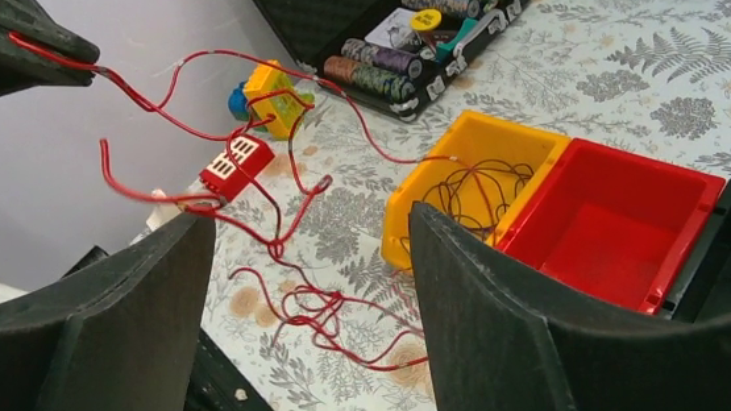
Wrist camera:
**Question:** To tow the yellow bin at (513,135) toward the nearer side edge of the picture, do you pull it right?
**Answer:** yes

**Question:** To move the red bin at (605,237) toward the frame edge it is already nearest, should the wrist yaw right or left?
**Answer:** left

